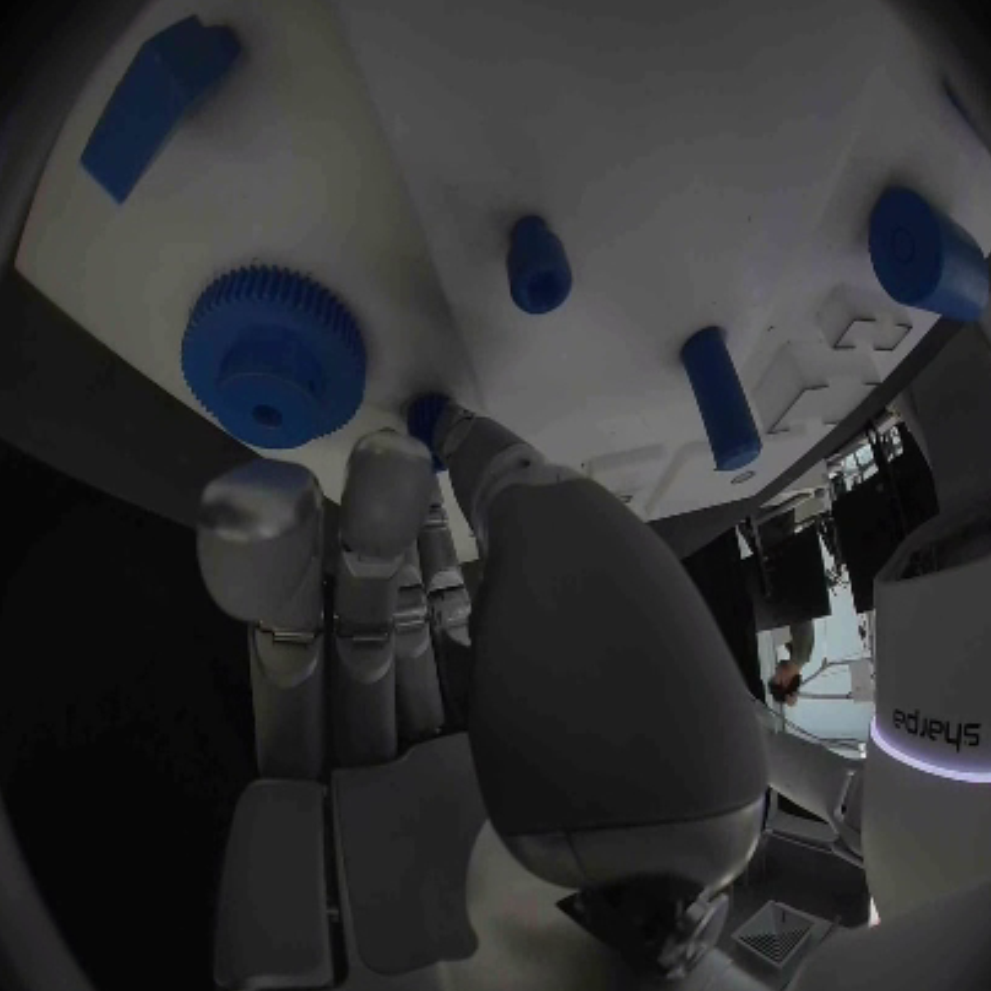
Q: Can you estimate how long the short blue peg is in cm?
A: 1.8cm.
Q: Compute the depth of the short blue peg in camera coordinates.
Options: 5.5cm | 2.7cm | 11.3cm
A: 5.5cm
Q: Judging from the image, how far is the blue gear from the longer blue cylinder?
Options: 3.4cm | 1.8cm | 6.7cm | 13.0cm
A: 13.0cm
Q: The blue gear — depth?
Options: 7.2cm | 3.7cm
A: 7.2cm
